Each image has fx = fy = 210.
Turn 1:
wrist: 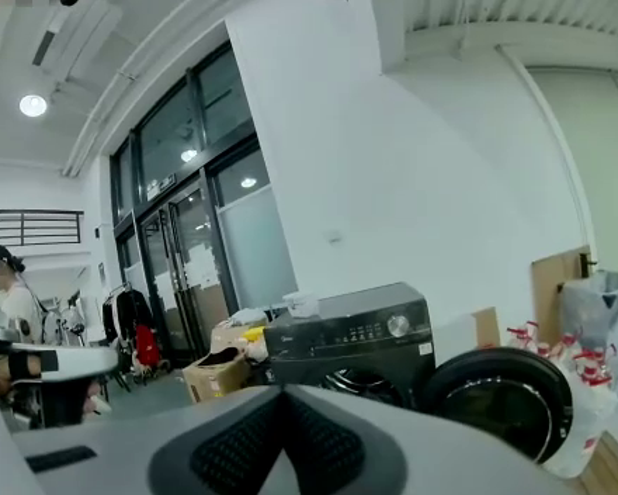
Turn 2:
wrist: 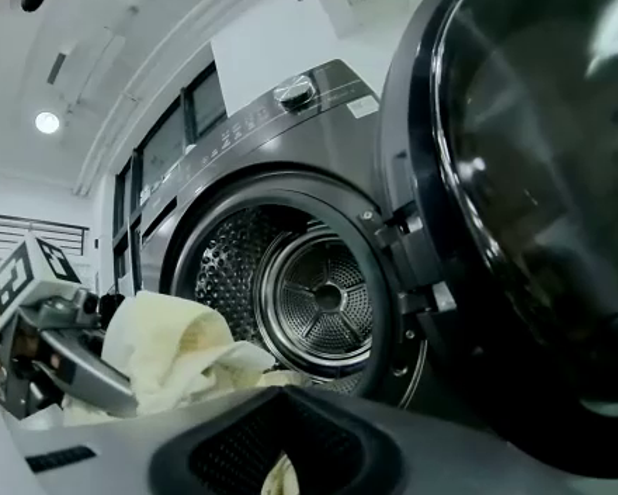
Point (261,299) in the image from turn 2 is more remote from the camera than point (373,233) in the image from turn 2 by 0.52 meters.
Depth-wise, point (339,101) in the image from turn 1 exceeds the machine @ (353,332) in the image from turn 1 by 0.91 meters.
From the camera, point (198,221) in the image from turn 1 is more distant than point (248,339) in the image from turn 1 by 0.93 meters.
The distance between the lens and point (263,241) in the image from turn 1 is 2.12 meters.
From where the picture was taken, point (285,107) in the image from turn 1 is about 1.68 meters away.
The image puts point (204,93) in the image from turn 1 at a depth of 2.61 meters.
